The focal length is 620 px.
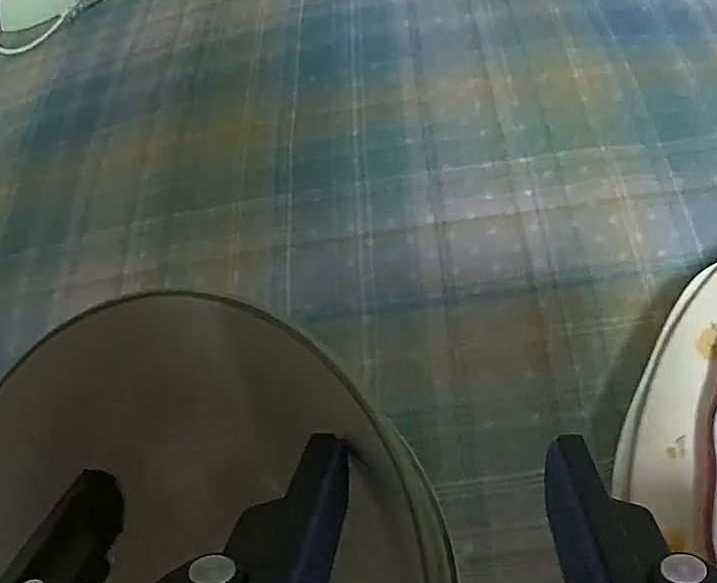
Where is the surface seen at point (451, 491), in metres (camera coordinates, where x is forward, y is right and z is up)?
(0.198, 0.030, -0.067)

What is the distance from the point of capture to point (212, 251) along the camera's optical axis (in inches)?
10.44

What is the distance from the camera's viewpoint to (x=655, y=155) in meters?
0.24

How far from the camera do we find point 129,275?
10.62 inches

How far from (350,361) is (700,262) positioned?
5.57 inches

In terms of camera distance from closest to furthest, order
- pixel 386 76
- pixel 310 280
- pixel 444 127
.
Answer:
pixel 310 280
pixel 444 127
pixel 386 76

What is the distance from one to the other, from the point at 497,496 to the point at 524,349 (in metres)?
0.05

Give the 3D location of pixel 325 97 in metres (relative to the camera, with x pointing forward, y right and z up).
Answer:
(0.294, -0.018, 0.095)

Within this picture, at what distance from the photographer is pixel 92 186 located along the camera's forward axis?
0.994 ft

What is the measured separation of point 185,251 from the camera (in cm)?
26.9

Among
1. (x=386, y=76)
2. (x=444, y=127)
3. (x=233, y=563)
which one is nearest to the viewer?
(x=233, y=563)

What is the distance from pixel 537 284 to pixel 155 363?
14.6 cm

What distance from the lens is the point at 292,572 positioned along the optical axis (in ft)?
0.27

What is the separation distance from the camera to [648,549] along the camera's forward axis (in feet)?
0.26

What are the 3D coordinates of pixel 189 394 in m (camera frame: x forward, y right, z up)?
(0.139, -0.040, -0.024)

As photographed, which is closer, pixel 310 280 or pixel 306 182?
pixel 310 280

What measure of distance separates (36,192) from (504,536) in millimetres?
297

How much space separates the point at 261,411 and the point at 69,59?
0.35m

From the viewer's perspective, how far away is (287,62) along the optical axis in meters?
0.31

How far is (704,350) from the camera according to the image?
157 mm

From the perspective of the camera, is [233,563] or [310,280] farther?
[310,280]

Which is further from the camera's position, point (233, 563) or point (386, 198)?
point (386, 198)

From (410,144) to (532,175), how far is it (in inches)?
2.22
